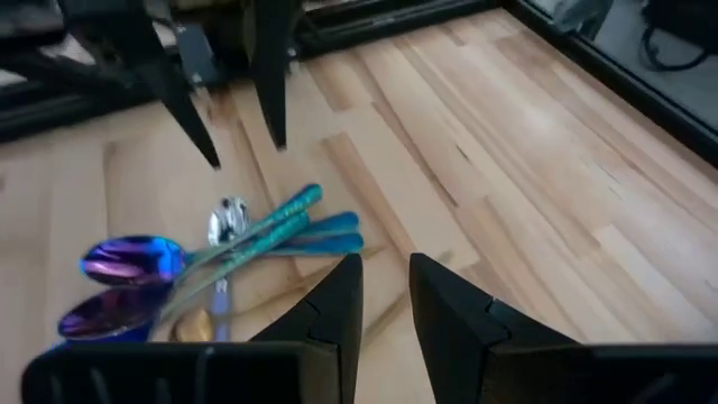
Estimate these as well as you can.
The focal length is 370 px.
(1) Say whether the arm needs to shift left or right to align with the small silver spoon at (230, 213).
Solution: left
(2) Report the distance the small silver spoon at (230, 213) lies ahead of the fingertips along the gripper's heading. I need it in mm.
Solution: 186 mm
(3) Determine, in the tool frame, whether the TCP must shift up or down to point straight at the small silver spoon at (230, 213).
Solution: down
